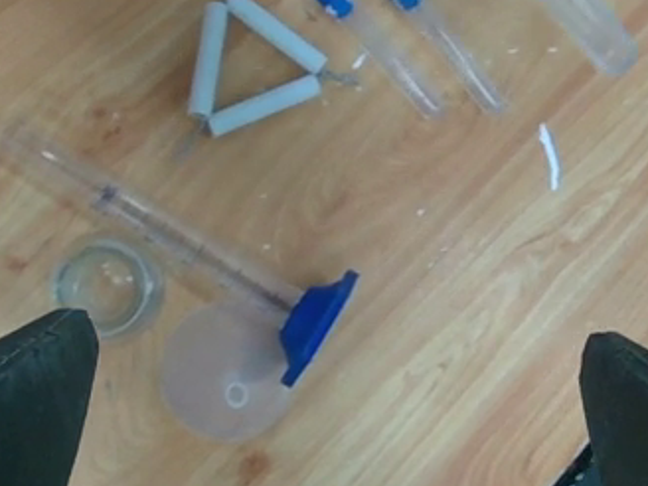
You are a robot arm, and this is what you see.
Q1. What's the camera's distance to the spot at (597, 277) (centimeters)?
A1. ~42.6 cm

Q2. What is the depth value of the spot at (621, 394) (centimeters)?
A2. ~12.7 cm

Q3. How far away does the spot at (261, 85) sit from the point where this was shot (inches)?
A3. ~16.0 in

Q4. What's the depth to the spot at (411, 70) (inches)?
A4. ~16.5 in

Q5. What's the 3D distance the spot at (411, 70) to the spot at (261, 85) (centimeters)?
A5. ~7.5 cm

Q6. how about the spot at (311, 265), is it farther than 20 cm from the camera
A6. Yes

